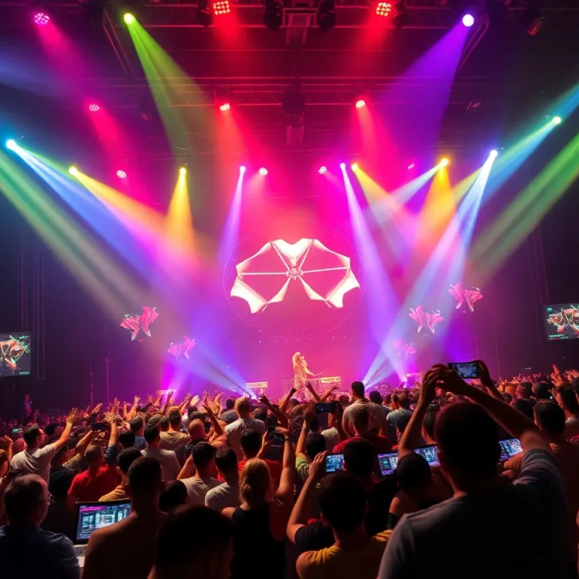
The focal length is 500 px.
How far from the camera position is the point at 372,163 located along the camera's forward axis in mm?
16062

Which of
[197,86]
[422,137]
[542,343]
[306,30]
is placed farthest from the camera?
[542,343]

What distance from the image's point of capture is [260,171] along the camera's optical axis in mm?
16172

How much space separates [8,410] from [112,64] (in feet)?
33.1

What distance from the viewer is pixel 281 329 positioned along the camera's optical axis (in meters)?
18.5

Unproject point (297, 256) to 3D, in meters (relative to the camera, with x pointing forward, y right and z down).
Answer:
(18.38, 0.30, -1.21)

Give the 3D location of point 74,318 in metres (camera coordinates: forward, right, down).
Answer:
(16.55, -7.17, 0.95)

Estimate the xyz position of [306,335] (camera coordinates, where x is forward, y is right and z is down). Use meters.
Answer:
(18.75, 0.65, 1.72)

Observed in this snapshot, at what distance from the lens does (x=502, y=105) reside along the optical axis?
13.5 metres

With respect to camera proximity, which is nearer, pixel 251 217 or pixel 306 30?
pixel 306 30

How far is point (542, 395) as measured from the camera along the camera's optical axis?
19.1 ft

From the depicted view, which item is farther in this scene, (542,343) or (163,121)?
(542,343)

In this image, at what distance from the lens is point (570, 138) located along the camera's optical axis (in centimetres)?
1605

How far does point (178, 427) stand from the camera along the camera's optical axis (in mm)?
5547

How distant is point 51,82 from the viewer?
37.6 ft

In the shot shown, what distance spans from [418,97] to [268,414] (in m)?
9.58

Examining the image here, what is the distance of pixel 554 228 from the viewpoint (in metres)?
17.2

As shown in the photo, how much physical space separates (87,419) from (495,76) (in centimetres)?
1181

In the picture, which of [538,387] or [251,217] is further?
[251,217]

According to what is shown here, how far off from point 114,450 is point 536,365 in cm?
1630

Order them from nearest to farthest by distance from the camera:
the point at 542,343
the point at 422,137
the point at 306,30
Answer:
the point at 306,30 → the point at 422,137 → the point at 542,343

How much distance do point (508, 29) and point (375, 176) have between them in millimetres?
6671

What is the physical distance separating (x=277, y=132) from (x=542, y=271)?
34.2 feet
